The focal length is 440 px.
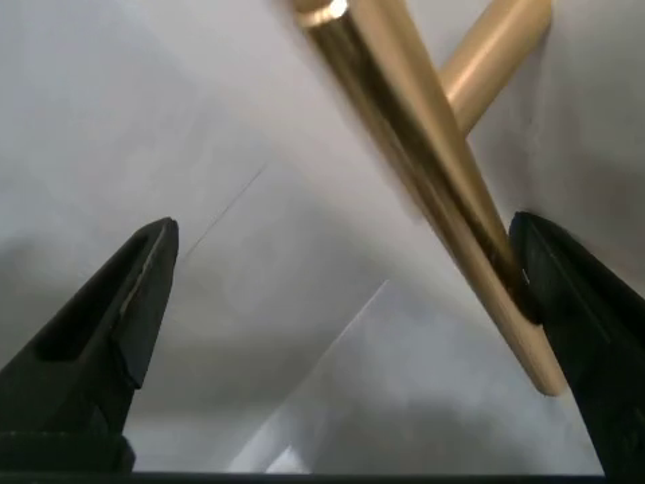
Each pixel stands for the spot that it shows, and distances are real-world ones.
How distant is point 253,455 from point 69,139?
0.678 meters

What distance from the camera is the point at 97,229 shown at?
52.3 centimetres

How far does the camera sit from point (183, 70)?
49.4cm

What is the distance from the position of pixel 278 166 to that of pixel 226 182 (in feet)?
0.257

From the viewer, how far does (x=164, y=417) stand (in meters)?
0.736

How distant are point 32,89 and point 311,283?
1.575ft

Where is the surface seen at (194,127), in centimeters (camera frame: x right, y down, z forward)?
(-15.6, -13.9, 53.0)

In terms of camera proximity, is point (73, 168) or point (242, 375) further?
point (242, 375)

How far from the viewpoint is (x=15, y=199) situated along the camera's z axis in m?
0.459

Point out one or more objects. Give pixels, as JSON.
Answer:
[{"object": "handle", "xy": [422, 162]}]

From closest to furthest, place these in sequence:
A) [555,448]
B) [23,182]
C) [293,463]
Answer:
[23,182]
[555,448]
[293,463]

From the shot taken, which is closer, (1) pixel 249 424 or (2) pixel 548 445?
(2) pixel 548 445

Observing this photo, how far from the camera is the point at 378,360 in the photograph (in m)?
0.801

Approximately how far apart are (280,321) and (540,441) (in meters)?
0.427

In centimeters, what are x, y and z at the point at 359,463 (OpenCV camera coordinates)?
(6.1, 36.6, 72.9)

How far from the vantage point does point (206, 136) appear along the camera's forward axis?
0.543 m

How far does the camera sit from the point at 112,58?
0.447 metres

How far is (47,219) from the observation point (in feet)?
1.599
